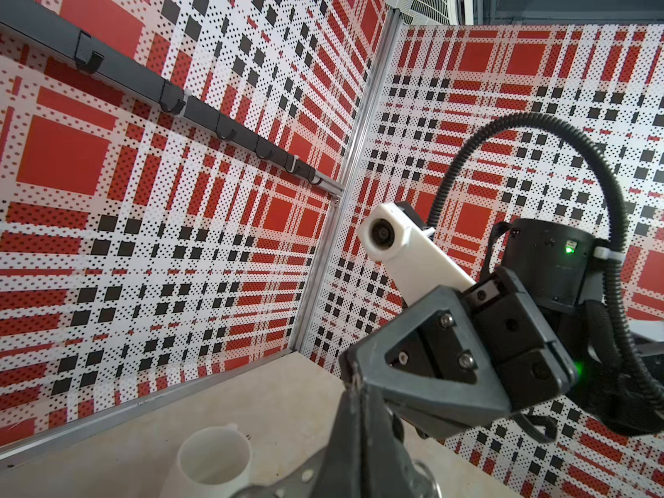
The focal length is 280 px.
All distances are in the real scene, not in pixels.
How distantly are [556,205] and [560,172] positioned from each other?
2.70 inches

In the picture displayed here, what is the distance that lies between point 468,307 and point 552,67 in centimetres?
73.1

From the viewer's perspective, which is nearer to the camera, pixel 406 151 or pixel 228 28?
pixel 228 28

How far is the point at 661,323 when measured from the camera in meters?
0.222

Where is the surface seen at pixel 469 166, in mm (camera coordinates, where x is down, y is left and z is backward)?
(-192, -346, -663)

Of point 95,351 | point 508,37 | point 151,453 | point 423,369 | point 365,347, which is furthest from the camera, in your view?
point 508,37

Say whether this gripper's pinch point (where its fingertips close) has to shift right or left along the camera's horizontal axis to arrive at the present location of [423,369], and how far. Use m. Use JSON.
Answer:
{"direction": "right", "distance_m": 0.043}

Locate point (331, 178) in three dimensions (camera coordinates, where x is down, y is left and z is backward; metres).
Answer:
(-0.186, -0.005, -0.791)

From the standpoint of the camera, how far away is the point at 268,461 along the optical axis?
0.456m

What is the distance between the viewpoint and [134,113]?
1.304ft

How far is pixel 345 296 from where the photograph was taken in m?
0.821

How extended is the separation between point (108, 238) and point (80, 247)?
0.103ft

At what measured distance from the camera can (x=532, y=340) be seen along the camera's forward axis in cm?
13.2

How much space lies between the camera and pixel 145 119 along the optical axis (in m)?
0.409

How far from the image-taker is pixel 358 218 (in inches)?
32.04

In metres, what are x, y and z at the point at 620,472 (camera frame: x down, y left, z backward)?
(0.409, -0.565, -0.492)

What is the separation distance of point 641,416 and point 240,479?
1.200 feet

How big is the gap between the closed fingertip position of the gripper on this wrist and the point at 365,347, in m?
0.028

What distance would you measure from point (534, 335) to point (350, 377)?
3.78 inches

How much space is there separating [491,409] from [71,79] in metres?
0.489

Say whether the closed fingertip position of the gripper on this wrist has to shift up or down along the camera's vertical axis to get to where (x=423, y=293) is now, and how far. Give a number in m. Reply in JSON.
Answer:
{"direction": "up", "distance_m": 0.020}

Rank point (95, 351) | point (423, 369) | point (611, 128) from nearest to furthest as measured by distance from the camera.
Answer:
1. point (423, 369)
2. point (95, 351)
3. point (611, 128)

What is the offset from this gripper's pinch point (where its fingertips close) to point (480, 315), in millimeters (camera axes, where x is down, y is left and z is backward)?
(-15, -76, -58)

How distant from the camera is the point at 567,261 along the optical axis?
0.599 ft

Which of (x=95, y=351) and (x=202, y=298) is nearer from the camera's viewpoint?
(x=95, y=351)

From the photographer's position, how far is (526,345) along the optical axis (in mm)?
133

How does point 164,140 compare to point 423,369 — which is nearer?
point 423,369
